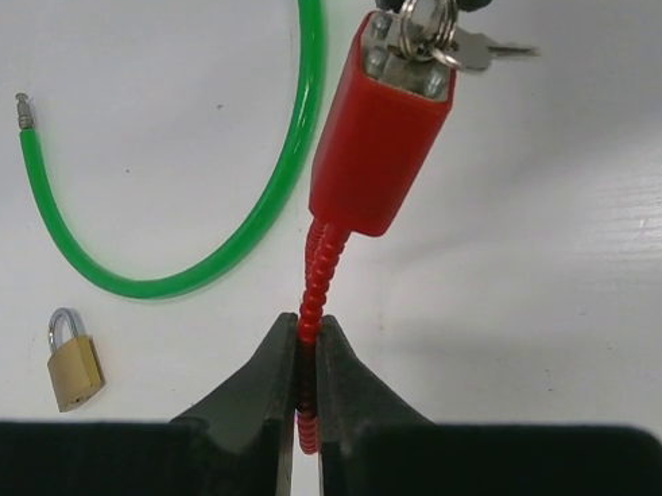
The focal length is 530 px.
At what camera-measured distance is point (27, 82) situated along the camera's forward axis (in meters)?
0.45

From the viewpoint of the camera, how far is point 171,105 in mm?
333

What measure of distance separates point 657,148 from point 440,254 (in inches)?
3.44

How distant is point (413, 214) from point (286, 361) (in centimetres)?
14.2

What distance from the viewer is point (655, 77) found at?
0.18 meters

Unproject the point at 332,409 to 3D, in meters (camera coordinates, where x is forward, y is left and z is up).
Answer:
(0.082, 0.000, -0.025)

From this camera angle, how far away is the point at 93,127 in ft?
1.26

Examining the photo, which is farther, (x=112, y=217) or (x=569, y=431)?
(x=112, y=217)

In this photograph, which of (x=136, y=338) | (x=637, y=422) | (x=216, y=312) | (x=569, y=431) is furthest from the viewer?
(x=136, y=338)

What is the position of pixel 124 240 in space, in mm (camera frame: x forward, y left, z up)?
(356, 142, 5)

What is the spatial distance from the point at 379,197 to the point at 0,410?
1.630ft

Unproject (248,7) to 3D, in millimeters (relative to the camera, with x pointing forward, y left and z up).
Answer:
(297, 47, 136)

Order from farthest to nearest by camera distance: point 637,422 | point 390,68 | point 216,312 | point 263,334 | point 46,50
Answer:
point 46,50 → point 216,312 → point 263,334 → point 637,422 → point 390,68

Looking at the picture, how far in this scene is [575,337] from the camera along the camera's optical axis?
0.20 metres

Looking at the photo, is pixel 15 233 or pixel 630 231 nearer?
pixel 630 231

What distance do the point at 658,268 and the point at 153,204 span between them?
28.1 centimetres

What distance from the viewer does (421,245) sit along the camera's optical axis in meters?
0.23

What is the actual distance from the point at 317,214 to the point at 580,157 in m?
0.14

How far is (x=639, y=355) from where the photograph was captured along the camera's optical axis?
18.3 centimetres

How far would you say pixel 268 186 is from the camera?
0.27m

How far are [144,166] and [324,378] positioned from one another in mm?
289

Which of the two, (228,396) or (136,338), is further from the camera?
(136,338)

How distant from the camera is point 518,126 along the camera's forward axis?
209 mm
